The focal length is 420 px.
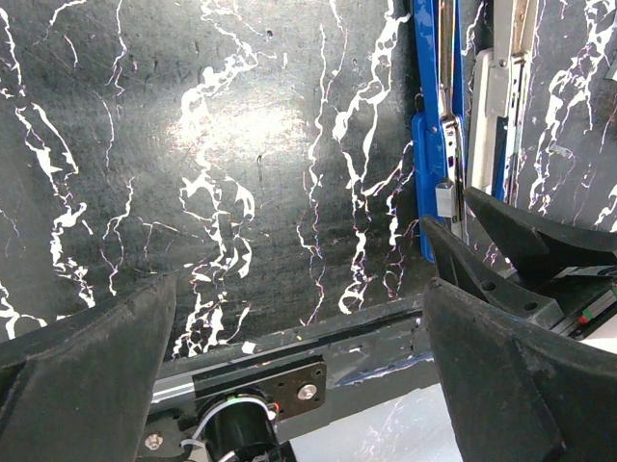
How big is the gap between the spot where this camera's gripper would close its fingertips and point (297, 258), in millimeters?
199

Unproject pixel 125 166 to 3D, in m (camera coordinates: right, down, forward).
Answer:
(-0.115, -0.040, 0.261)

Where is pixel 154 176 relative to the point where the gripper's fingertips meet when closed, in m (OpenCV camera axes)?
(-0.096, -0.055, 0.122)

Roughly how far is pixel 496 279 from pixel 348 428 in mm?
314

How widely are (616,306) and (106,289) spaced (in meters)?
0.325

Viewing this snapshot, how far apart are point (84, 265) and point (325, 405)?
0.984 feet

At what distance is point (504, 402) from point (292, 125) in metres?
0.237

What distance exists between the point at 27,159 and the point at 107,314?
0.614ft

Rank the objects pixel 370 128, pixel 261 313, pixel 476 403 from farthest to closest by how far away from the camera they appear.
pixel 261 313 > pixel 370 128 > pixel 476 403

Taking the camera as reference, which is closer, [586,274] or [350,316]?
[586,274]

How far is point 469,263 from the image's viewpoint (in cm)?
28.5

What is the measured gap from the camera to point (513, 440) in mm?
87

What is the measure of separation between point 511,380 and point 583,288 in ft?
0.669

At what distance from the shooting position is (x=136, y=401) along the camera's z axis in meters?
0.115

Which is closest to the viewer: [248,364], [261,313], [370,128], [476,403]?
[476,403]

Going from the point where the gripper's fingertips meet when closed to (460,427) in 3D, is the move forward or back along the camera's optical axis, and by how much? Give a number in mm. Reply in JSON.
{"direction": "back", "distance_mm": 33}

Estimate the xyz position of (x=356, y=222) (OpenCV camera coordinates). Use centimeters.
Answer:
(4.0, -0.7, 35.6)

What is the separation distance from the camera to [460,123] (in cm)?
30.7

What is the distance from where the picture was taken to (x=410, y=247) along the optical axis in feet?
1.297

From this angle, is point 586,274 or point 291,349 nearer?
point 586,274

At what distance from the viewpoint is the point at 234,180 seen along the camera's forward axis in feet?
0.965

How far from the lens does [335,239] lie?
0.355 m

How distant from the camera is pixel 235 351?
374mm

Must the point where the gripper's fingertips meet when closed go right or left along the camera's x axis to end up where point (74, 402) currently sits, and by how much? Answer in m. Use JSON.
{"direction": "left", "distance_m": 0.044}

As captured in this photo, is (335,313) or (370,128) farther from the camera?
(335,313)

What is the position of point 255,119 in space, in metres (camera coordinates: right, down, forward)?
(-0.035, -0.075, 0.280)

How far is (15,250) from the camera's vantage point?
258 millimetres
